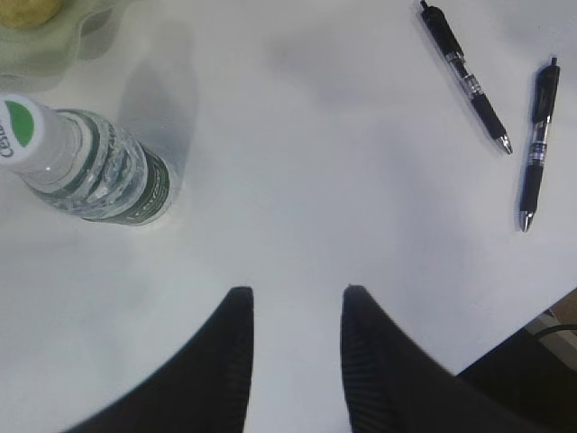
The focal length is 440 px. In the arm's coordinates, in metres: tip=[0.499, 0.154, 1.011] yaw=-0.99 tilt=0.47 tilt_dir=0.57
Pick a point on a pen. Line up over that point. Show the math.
Pen: at (547, 78)
Where the gripper would land: (291, 271)
Error right in the picture ≈ 0.209 m
Error up in the picture ≈ 0.160 m
Picture right, in the arm's axes = (cos(yaw), sin(yaw)) = (cos(-0.99), sin(-0.99)) = (0.549, -0.836)
Picture up, in the arm's axes = (-sin(yaw), cos(yaw)) = (0.836, 0.549)
Move = error right × picture right + error up × picture up = 0.209 × (0.549, -0.836) + 0.160 × (0.836, 0.549) = (0.249, -0.087) m
New position = tip + move = (0.499, 0.154) + (0.249, -0.087) = (0.748, 0.067) m
Length of the move = √(0.249² + (-0.087)²) = 0.264 m
Lined up to begin with (within 0.02 m)? 0.264 ≥ 0.02, so no
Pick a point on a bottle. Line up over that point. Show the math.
Bottle: at (78, 161)
Where the gripper would land: (291, 271)
Error right in the picture ≈ -0.110 m
Error up in the picture ≈ 0.062 m
Picture right, in the arm's axes = (cos(yaw), sin(yaw)) = (cos(-0.99), sin(-0.99)) = (0.549, -0.836)
Picture up, in the arm's axes = (-sin(yaw), cos(yaw)) = (0.836, 0.549)
Move = error right × picture right + error up × picture up = -0.110 × (0.549, -0.836) + 0.062 × (0.836, 0.549) = (-0.009, 0.126) m
New position = tip + move = (0.499, 0.154) + (-0.009, 0.126) = (0.490, 0.280) m
Length of the move = √((-0.009)² + 0.126²) = 0.126 m
Lined up to begin with (within 0.02 m)? 0.126 ≥ 0.02, so no
